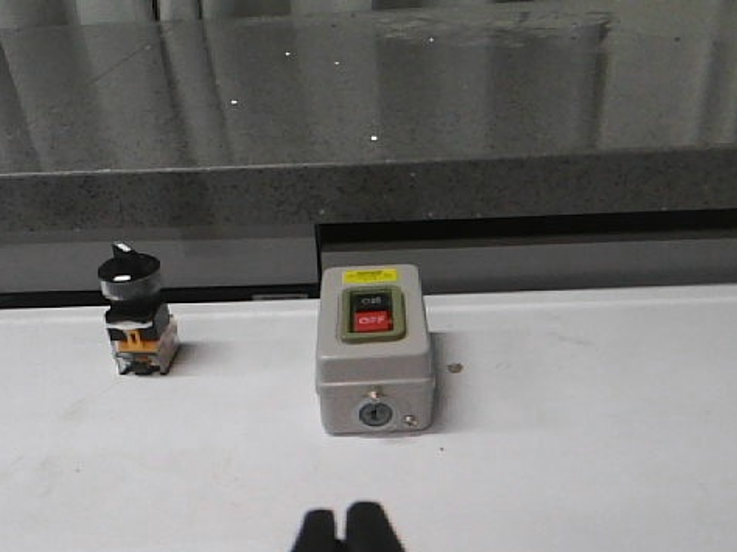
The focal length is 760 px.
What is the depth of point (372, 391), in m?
0.373
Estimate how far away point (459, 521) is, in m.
0.338
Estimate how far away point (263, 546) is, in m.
0.334
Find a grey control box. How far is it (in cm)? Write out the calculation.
Pixel: (375, 381)
Edge pixels: (316, 352), (431, 346)
Span in the image = sqrt((431 - 316)^2 + (352 - 346)^2) = 115 px
True span ≈ 5.6 cm
Depth = focal length * true span / span in the image = 760 * 5.6 / 115 = 37.0 cm
